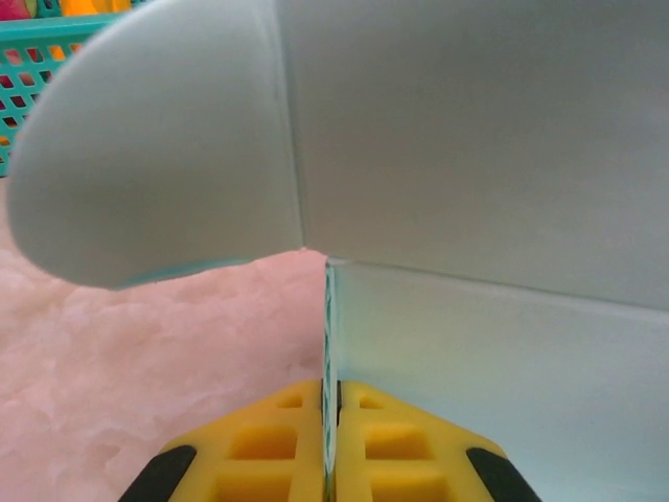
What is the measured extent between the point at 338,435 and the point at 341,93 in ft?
0.173

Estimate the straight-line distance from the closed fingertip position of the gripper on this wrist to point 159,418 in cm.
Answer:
12.1

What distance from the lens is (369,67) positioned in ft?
0.170

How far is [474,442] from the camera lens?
6.5cm

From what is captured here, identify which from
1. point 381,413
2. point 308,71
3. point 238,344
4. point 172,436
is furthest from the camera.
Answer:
point 238,344

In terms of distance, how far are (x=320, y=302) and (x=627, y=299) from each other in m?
0.168

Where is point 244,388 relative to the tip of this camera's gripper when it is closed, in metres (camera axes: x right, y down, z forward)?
(-0.040, 0.029, 0.099)

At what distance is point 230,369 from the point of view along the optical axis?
19.8 centimetres

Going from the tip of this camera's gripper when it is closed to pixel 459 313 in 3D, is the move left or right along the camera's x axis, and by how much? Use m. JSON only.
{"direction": "right", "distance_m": 0.024}

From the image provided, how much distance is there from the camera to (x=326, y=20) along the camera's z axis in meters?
0.049

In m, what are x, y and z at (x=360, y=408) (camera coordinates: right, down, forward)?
(0.006, 0.029, 0.077)

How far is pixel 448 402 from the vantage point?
0.094 metres

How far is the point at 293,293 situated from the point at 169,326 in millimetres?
67

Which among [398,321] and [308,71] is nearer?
[308,71]

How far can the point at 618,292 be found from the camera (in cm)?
6.8

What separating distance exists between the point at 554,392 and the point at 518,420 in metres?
0.013

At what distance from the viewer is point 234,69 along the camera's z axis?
53mm

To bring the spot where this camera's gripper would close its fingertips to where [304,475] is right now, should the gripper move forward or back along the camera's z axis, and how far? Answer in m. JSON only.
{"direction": "back", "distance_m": 0.037}

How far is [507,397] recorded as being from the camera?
90 mm

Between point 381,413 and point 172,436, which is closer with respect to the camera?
point 381,413

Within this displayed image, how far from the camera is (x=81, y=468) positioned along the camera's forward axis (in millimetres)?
166

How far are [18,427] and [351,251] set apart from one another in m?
0.187

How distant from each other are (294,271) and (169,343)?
78 mm

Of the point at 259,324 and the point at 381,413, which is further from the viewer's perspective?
the point at 259,324

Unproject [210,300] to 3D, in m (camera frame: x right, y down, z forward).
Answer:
(-0.064, 0.025, 0.225)

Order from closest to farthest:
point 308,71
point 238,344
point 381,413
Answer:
1. point 308,71
2. point 381,413
3. point 238,344

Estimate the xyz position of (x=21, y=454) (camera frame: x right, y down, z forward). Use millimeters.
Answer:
(-127, 83, 169)
